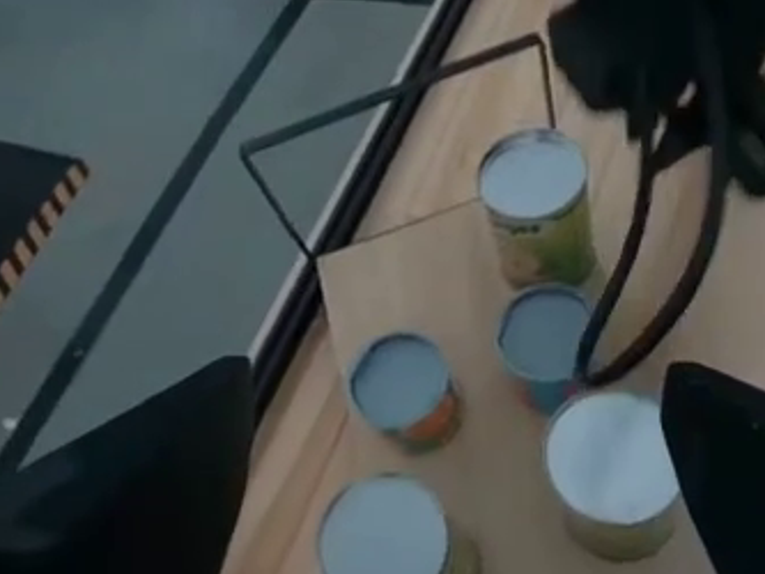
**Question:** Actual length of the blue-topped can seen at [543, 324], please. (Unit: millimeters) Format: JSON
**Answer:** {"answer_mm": 71}

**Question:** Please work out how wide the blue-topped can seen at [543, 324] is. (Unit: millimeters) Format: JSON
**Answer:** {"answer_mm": 47}

